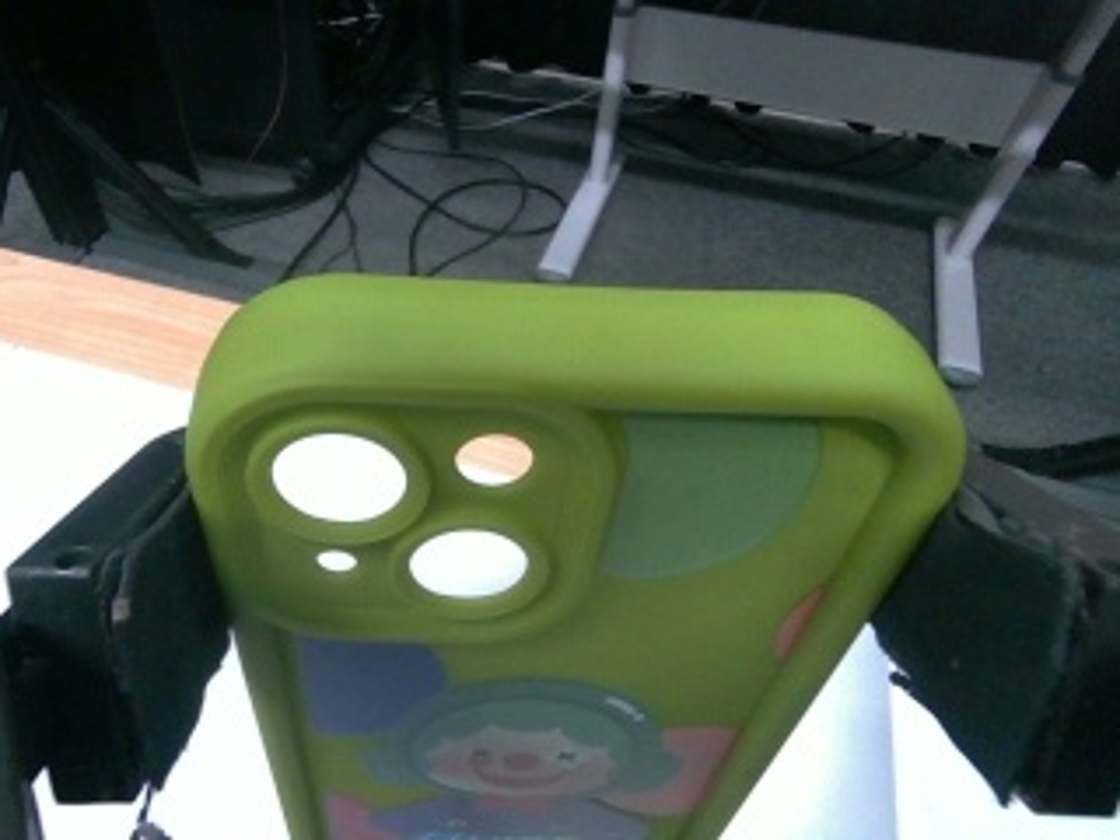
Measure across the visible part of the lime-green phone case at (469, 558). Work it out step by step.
Physical size ≈ 7.1 cm
Edge pixels: (215, 558), (904, 558)
Size in the image = 904 − 215 = 689 px
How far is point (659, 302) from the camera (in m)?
0.072
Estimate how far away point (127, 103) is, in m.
1.409
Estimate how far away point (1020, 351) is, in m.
1.410
